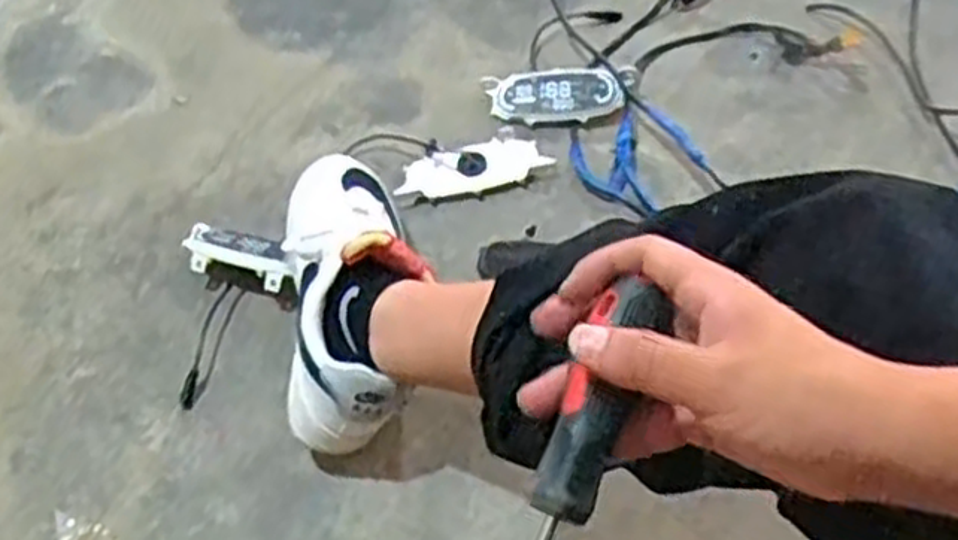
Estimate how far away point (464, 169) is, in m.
0.965
